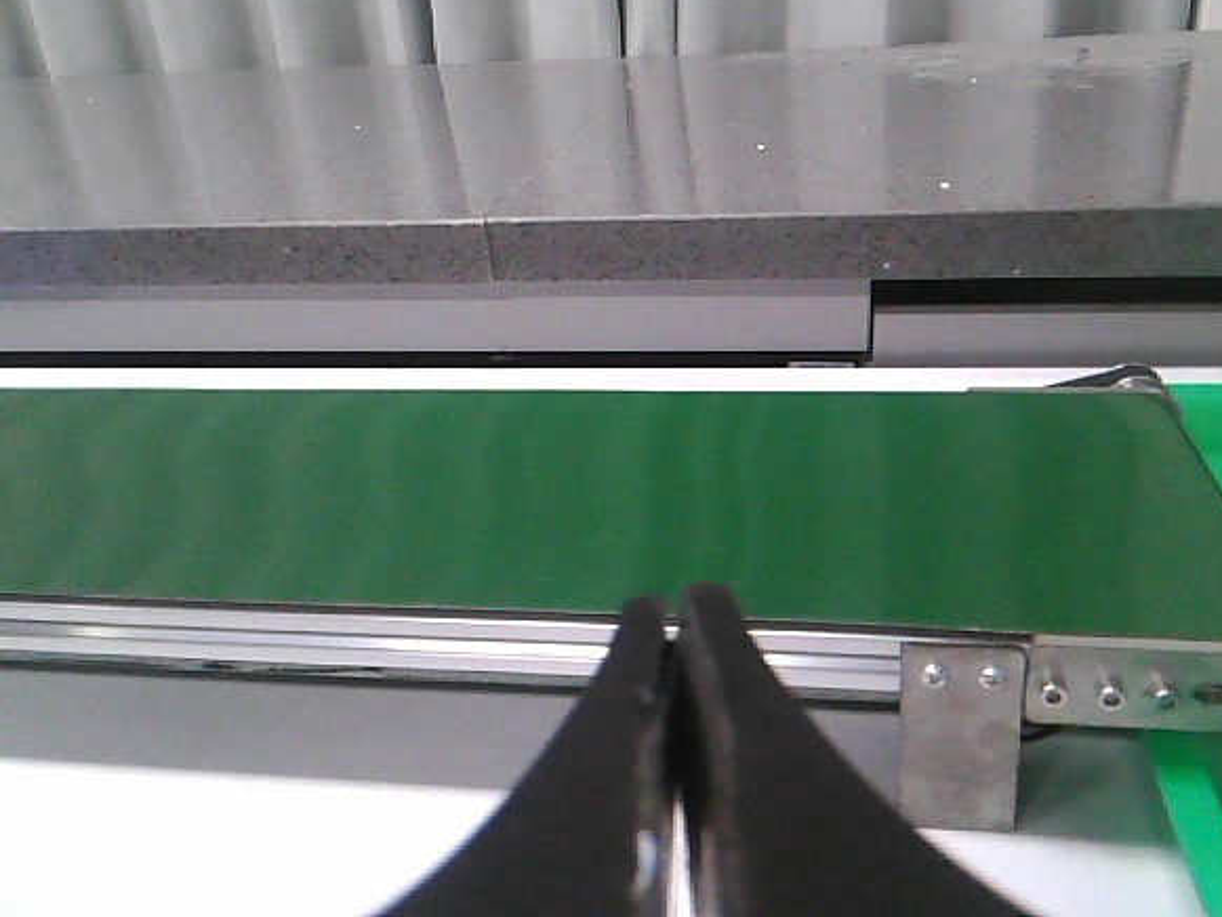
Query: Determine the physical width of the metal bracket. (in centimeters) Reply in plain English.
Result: About 3.3 cm, judging by the image.
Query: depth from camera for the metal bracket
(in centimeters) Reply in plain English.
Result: Depth: 29.3 cm.
